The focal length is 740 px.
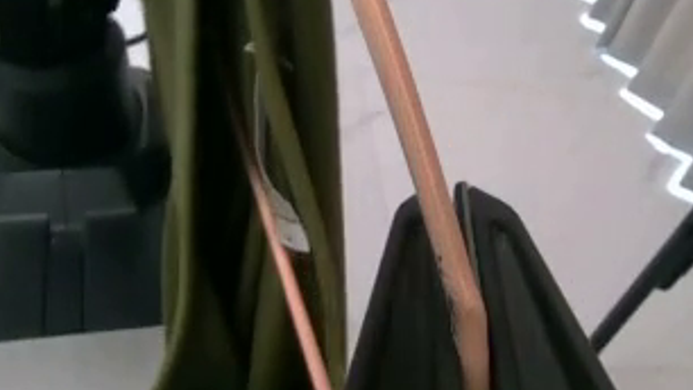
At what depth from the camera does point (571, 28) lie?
208.0cm

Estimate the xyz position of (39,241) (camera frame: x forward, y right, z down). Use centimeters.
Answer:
(42.9, -17.5, 2.7)

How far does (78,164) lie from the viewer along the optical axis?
0.458m

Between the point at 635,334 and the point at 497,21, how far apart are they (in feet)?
3.264

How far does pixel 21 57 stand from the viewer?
0.405 metres

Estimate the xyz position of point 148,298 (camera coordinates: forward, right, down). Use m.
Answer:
(0.417, -0.111, 0.058)

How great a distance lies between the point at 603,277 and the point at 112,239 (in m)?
1.245

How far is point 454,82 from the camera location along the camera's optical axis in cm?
180.6

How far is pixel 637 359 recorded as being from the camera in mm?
1358

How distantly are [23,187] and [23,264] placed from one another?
0.054m

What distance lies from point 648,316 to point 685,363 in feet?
0.377

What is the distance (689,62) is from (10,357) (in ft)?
5.869

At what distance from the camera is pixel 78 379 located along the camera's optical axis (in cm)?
37.8

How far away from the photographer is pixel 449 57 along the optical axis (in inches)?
73.77

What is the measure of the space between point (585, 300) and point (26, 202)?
1.201m

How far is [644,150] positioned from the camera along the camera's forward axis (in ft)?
5.847

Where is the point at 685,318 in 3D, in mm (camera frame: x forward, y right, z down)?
(1445, 693, 251)

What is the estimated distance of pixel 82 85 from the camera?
0.429 metres
